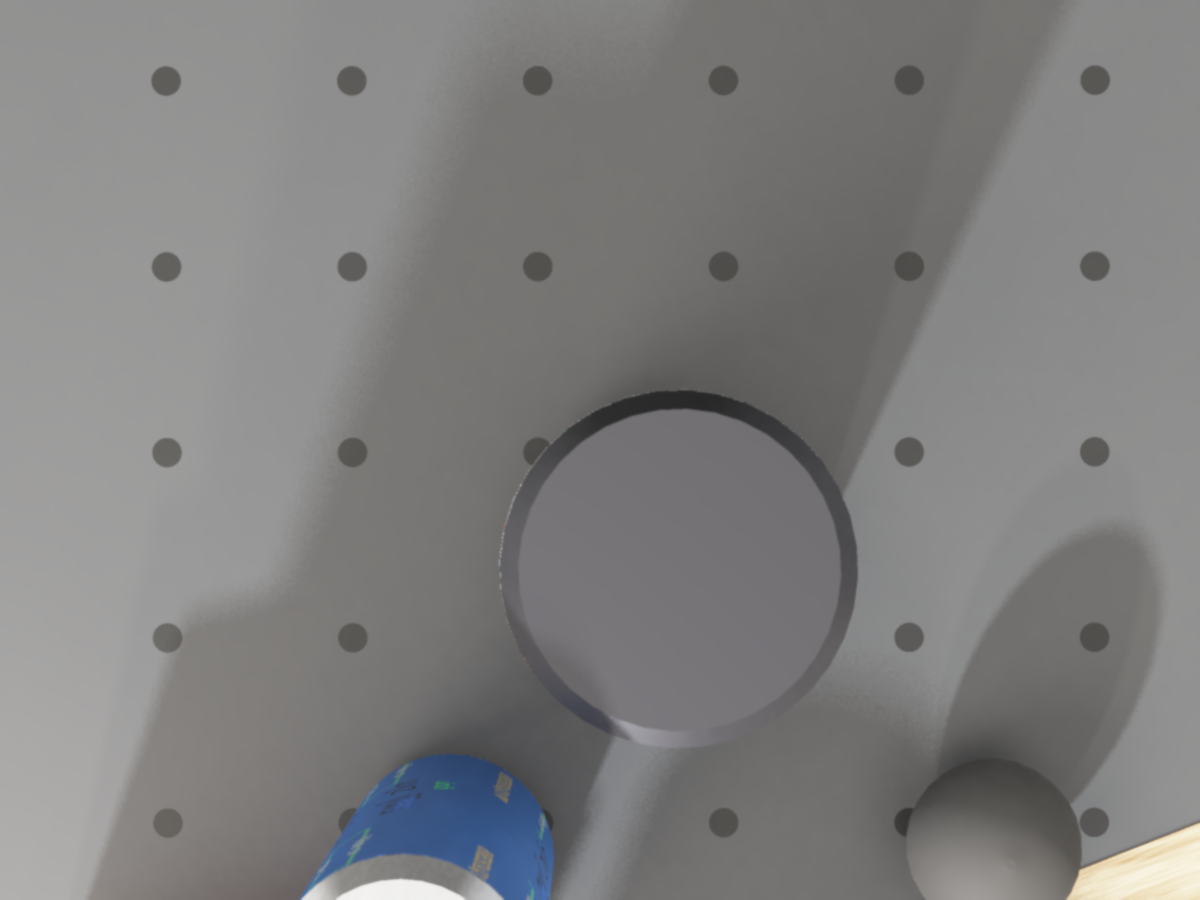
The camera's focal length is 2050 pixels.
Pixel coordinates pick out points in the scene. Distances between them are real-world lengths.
Question: Calculate the distance from the point at [619, 299] to the point at [1102, 886]. Tell me briefly.
Answer: It comes to 20cm.

Question: Calculate the distance from the ball at pixel [993, 835] to the point at [581, 628]. Tell me briefly.
Answer: It comes to 13cm.

Question: Calculate the distance from the point at [859, 291] to the point at [566, 611]. Tell me briefly.
Answer: It comes to 15cm.

